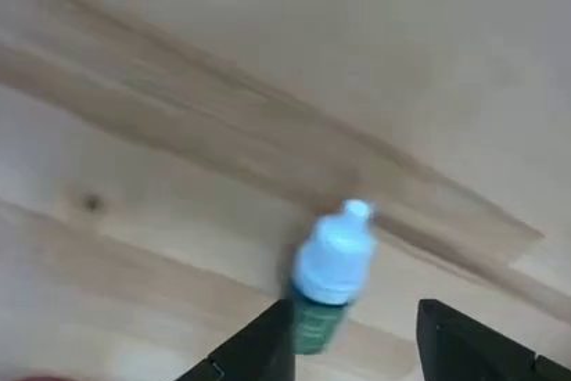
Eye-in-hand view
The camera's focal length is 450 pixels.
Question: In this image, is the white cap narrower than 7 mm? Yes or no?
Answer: No.

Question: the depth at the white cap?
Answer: ~116 mm.

